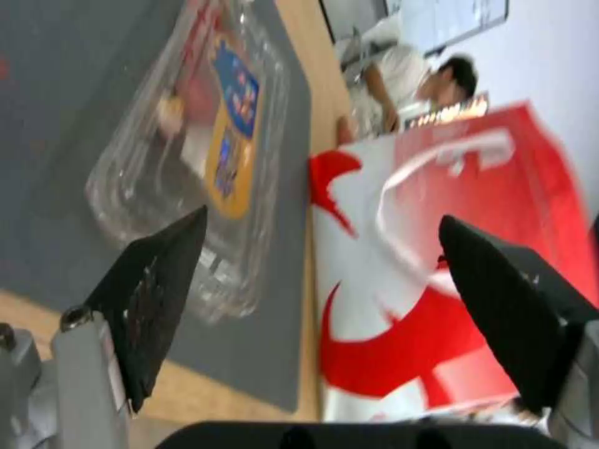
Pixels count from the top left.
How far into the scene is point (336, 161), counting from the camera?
about 41.0 cm
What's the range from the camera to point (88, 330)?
about 6.8 cm
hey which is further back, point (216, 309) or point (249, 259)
point (249, 259)
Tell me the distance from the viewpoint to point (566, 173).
about 24.7 cm
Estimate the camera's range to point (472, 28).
about 277.1 cm
